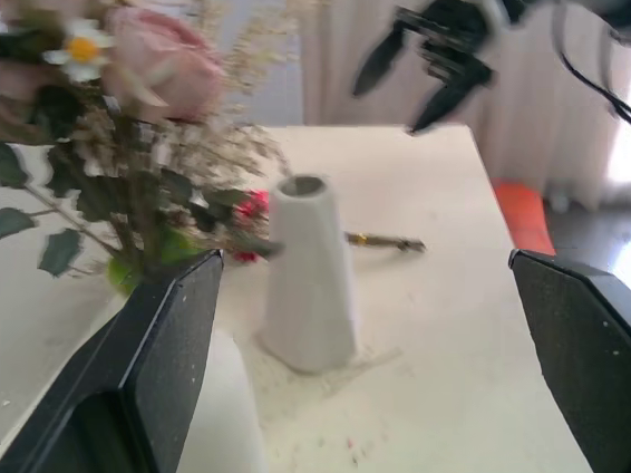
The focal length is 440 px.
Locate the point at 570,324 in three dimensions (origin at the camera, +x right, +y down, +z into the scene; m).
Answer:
(0.047, 0.016, 0.079)

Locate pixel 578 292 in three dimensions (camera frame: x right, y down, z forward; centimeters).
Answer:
(4.6, 1.0, 7.6)

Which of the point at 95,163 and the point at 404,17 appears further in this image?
the point at 404,17

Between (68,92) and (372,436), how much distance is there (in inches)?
10.46

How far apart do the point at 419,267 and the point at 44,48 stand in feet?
1.191

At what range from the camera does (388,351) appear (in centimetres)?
35.3

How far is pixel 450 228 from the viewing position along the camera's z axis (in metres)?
0.497

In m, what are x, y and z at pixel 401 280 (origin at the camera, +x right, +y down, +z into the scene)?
(0.084, 0.043, 0.427)

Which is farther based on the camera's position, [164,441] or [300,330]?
[300,330]

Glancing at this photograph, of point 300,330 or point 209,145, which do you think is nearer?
point 209,145

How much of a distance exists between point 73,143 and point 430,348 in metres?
0.288

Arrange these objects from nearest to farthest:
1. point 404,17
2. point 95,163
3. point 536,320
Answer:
point 536,320 < point 95,163 < point 404,17

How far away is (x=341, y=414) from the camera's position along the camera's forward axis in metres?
0.310

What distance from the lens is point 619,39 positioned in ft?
1.248

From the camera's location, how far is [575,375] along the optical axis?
3.06 inches

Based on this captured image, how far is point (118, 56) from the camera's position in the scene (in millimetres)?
158

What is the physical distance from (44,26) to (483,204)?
489 mm

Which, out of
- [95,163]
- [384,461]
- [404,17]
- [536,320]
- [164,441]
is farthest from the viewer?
[404,17]

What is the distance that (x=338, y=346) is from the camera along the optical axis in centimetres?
34.2

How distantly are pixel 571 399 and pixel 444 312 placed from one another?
1.032ft

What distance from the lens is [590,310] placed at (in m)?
0.072

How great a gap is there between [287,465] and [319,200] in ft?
0.568

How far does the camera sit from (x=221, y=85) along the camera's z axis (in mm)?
181
